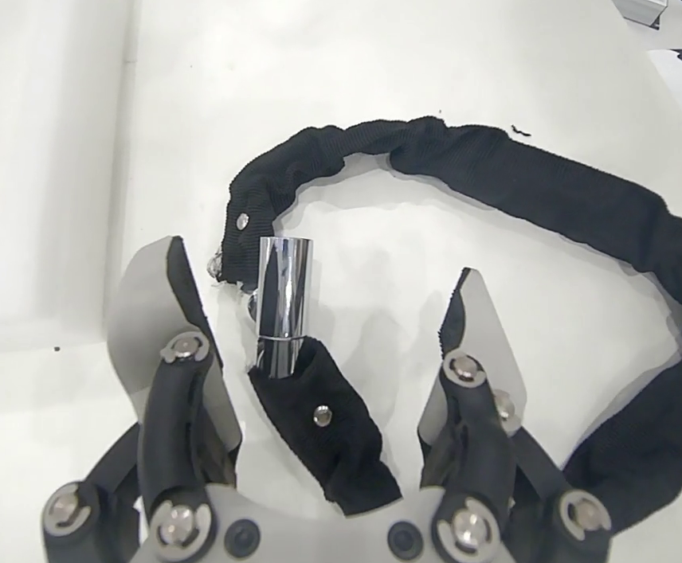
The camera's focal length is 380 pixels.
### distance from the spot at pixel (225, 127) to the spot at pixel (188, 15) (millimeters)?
About 87 mm.

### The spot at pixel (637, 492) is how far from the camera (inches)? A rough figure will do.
About 5 in.

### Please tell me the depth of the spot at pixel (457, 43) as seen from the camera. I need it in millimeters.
About 212 mm.

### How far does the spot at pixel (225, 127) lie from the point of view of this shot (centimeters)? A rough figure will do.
About 19 cm.

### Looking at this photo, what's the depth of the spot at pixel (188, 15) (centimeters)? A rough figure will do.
About 21 cm.

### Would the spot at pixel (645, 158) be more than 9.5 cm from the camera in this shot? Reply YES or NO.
YES.

